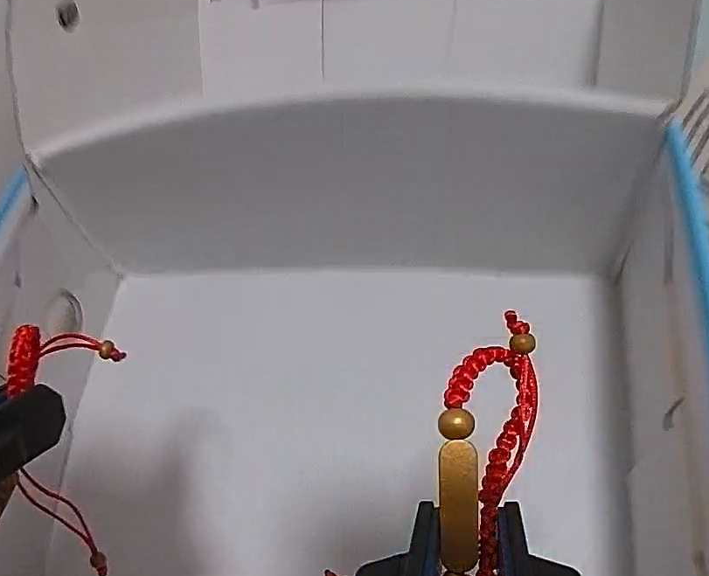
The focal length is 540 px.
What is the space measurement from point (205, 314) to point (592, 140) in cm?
23.7

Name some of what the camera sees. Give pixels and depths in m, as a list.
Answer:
- box [355, 161]: 0.252 m

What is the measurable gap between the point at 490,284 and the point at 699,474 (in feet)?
0.57

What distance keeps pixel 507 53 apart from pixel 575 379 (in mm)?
281

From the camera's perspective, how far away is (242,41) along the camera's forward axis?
0.45 metres

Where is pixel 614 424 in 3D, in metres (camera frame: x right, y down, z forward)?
(0.125, 0.064, 0.234)

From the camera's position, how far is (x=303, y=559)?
0.759 ft

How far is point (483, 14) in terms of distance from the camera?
392 mm

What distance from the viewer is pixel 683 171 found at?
6.76 inches

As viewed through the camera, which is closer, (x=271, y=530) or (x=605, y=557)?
(x=605, y=557)

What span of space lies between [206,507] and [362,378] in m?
0.11

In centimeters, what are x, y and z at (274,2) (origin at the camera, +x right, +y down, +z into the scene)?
(-8.1, -25.1, 42.4)

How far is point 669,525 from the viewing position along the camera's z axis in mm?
157

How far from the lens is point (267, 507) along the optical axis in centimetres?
25.0

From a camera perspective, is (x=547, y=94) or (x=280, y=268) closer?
(x=547, y=94)

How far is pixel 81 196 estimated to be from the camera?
0.29 m

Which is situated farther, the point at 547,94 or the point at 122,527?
the point at 122,527

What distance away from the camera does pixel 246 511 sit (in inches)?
9.88
